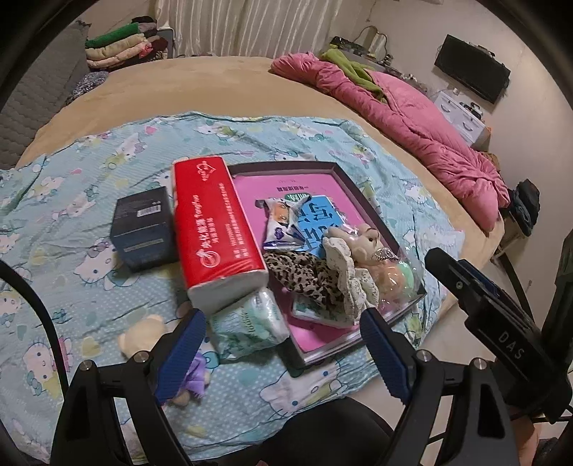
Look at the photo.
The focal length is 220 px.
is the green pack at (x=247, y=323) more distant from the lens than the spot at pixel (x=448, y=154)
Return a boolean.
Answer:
False
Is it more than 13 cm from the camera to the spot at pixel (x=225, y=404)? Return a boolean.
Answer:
True
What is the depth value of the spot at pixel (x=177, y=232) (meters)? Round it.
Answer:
0.20 m.
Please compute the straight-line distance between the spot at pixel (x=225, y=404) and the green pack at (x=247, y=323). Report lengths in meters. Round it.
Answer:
0.10 m.
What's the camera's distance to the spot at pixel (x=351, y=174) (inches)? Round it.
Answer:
18 in.
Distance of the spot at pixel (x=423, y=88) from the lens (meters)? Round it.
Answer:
1.54 m.
